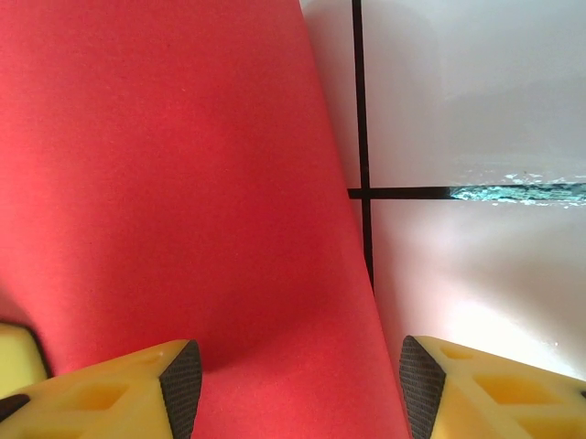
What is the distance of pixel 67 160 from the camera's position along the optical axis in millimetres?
91

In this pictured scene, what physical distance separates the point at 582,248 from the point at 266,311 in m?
0.085

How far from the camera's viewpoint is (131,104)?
97 millimetres

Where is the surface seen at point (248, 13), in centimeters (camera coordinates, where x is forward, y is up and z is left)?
(10.9, 6.4, 1.3)

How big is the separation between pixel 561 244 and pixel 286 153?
79 mm

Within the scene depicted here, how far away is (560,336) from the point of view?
93 millimetres

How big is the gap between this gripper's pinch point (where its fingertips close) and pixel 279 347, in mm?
22

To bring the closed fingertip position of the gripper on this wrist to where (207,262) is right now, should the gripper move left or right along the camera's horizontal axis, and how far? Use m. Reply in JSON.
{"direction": "left", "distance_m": 0.027}

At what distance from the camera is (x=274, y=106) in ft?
0.367

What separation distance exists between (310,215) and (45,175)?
2.90 inches

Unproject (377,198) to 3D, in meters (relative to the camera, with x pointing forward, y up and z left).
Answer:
(0.130, 0.009, -0.031)

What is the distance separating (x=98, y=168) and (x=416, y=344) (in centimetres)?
9.0

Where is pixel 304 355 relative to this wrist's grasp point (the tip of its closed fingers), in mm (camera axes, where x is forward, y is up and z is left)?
(24, -8, -2)

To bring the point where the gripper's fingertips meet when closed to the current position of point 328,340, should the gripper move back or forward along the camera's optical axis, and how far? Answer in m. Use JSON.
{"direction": "forward", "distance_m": 0.026}

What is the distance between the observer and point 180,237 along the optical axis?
0.102 metres

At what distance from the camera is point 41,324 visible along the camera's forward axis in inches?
3.43

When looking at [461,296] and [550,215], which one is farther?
[461,296]

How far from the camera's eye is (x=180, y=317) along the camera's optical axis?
101 millimetres

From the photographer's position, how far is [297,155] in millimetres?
115

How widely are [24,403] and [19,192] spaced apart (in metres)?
0.050

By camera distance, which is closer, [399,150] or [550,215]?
[550,215]

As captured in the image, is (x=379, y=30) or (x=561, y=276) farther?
(x=379, y=30)

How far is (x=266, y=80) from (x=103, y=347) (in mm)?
88

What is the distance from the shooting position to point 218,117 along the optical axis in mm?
106

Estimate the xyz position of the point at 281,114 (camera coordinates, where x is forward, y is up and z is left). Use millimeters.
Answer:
(113, 34, 3)
